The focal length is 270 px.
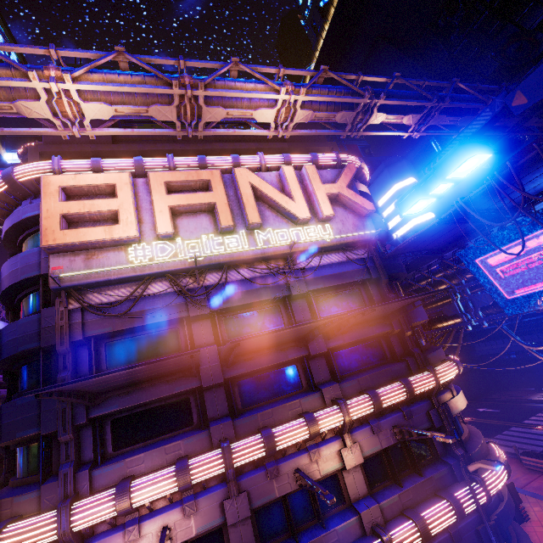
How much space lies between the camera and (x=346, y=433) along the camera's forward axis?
38.2 ft

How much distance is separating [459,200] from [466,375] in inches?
1542

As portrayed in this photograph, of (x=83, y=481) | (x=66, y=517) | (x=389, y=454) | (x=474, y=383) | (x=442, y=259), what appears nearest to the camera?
(x=66, y=517)

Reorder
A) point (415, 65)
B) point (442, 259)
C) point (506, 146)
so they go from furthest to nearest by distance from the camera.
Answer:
point (415, 65) → point (506, 146) → point (442, 259)

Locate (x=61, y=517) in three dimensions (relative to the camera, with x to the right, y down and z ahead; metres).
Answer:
(-6.32, 7.39, 8.17)

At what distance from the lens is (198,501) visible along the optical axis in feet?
32.1

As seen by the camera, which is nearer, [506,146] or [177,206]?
[177,206]

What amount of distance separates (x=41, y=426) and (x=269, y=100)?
17149 millimetres

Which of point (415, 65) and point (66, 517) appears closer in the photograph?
point (66, 517)

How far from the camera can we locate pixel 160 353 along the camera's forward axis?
12.0 metres

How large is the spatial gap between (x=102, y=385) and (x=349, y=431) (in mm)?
10168

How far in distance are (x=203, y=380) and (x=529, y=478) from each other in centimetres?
2382

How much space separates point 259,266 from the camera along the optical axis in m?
13.6

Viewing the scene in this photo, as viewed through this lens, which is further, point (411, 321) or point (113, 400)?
point (411, 321)

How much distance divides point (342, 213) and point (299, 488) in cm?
1316

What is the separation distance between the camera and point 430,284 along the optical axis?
67.1ft

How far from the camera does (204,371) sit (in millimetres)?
11336

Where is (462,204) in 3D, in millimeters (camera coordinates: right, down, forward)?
(7537, -2657, 10695)

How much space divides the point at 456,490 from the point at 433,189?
15459 mm

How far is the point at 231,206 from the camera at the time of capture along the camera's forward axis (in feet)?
44.8

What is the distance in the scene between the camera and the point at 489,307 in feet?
53.8

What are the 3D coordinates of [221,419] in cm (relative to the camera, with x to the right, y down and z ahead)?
(-203, 606, 1111)

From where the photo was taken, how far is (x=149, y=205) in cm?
1258
